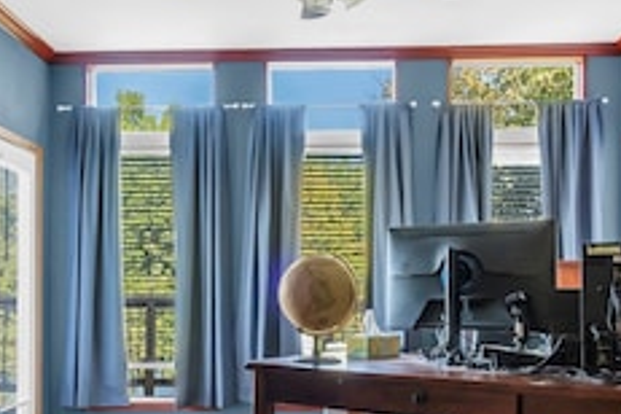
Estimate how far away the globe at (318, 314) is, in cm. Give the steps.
Endpoints: (318, 254), (318, 361)
Real span ≈ 38.2 cm
Span in pixels = 361 - 254 = 107 px
Focal length ≈ 800 px
Depth = focal length * real span / span in pixels = 800 * 38.2 / 107 = 285.6 cm
